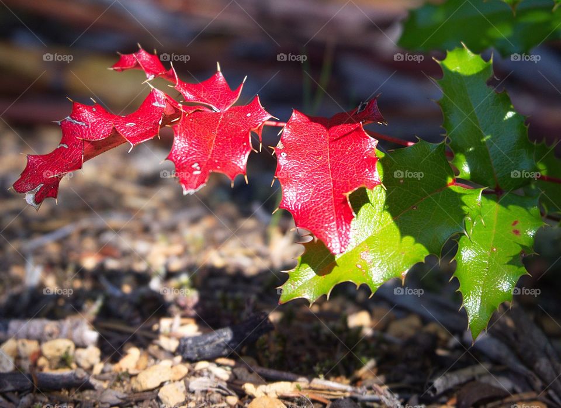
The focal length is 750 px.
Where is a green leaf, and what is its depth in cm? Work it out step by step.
Position in the image: (389, 225)
Edges: (280, 300), (452, 172)
Size in the image = sqrt((452 - 280)**2 + (300 - 172)**2) = 214 px
Real size ~ 5.3 cm
Distance = focal length * real size / size in the image = 750 * 5.3 / 214 = 18.6 cm
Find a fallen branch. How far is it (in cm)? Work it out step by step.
Position in the image: (224, 339)
Edges: (180, 354), (271, 324)
Size in the image = sqrt((271 - 180)**2 + (354 - 324)**2) = 96 px
Real size ~ 2.8 cm
Distance = focal length * real size / size in the image = 750 * 2.8 / 96 = 21.9 cm
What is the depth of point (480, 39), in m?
0.24
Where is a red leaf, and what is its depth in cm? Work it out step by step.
Position in the image: (90, 142)
Edges: (13, 187), (168, 97)
Size in the image = sqrt((168 - 13)**2 + (187 - 97)**2) = 179 px
Real size ~ 4.1 cm
Distance = focal length * real size / size in the image = 750 * 4.1 / 179 = 17.2 cm
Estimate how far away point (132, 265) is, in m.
0.29
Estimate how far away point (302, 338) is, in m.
0.24
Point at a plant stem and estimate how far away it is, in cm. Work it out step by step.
Position in the image: (389, 138)
Edges: (364, 131), (412, 145)
Size in the image = sqrt((412 - 364)**2 + (145 - 131)**2) = 50 px
Real size ~ 1.2 cm
Distance = focal length * real size / size in the image = 750 * 1.2 / 50 = 18.0 cm
